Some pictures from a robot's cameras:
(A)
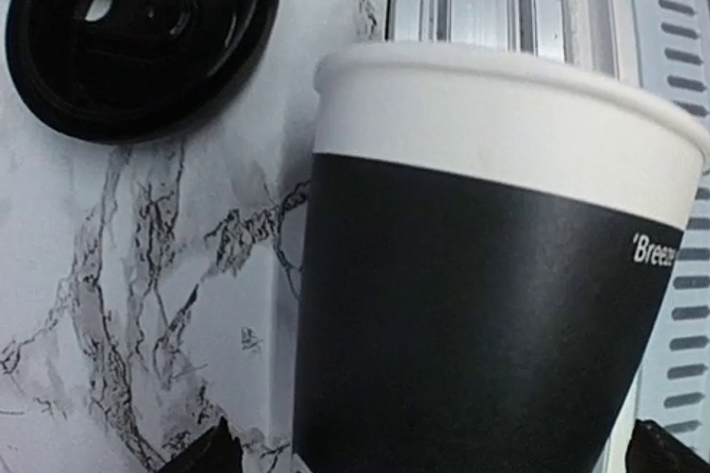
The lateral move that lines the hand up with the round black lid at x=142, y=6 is 4 in to the left.
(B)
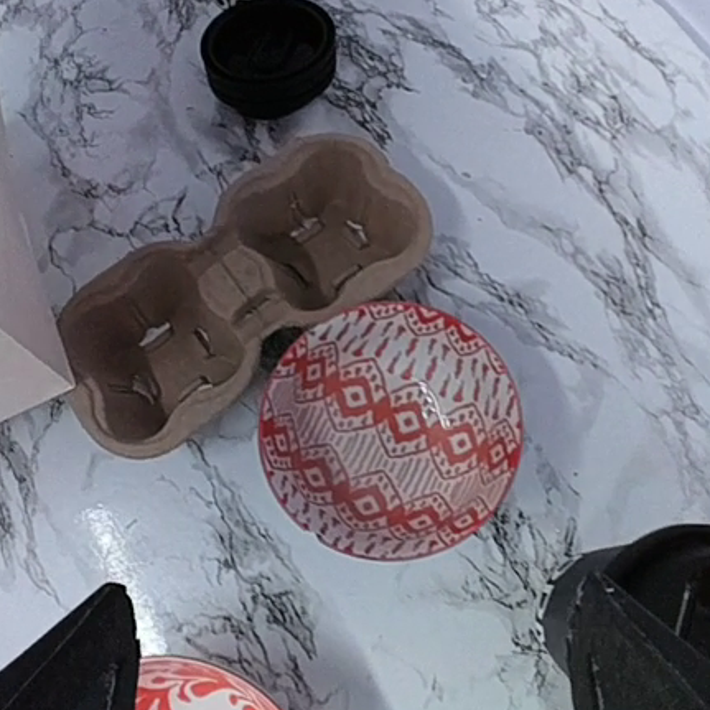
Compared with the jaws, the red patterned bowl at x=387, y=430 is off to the right.
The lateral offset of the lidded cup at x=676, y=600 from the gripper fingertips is 4 in to the right.
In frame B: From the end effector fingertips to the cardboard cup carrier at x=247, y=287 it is 8 in.
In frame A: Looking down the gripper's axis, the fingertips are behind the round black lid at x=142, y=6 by 3 in.
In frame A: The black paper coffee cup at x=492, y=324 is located 2 in from the end effector's fingertips.
